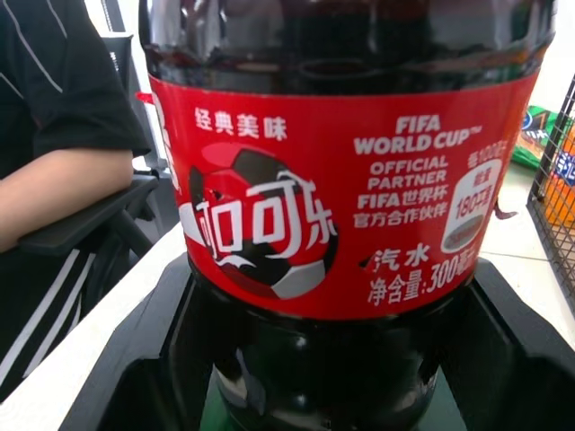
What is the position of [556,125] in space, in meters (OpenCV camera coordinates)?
(0.221, -0.076, 0.288)

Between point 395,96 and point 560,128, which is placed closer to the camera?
point 395,96

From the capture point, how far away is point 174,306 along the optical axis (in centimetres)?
6.3

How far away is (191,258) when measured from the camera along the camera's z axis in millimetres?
67

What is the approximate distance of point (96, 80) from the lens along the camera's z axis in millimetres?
465

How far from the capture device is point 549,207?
29.8cm

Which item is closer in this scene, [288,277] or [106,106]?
[288,277]

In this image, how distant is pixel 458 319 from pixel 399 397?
0.019m

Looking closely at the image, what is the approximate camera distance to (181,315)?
62mm

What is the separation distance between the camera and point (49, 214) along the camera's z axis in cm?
46.2

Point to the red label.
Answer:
(341,198)

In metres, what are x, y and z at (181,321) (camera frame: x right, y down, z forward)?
(-0.018, 0.018, 0.062)

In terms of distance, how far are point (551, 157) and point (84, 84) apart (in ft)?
1.718

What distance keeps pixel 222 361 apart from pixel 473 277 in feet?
0.177

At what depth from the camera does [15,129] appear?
437 millimetres

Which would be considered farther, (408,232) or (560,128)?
(560,128)

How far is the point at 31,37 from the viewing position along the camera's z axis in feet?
1.325

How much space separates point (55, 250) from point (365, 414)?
488 millimetres
